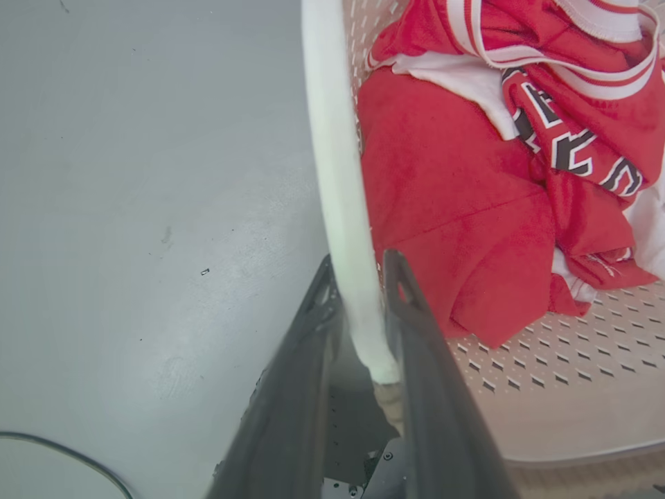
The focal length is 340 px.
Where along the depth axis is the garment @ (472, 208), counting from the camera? 8.8 in
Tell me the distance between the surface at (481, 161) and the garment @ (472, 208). 1.4 in
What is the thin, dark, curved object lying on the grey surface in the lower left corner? It looks like a cable or cord.
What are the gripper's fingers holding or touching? The gripper's fingers are at the pale rim of a perforated basket.
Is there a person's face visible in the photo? No, there isn't.
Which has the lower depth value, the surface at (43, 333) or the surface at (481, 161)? The surface at (481, 161)
